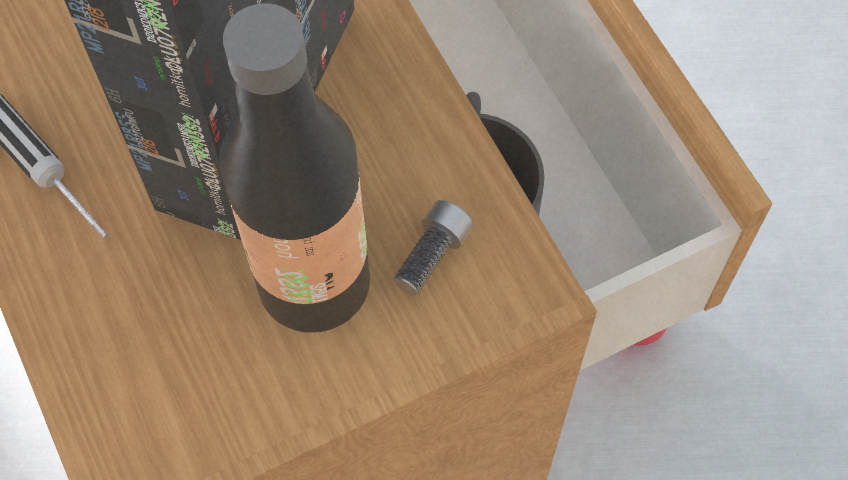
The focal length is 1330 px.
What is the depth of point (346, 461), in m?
0.71
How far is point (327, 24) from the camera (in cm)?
73.5
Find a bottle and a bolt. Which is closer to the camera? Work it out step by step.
Bottle: pixel (292, 178), depth ≈ 55.4 cm
Bolt: pixel (433, 244), depth ≈ 69.4 cm
Compare the depths: 55.4 < 69.4
Closer: bottle
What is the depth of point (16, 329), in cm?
69.7
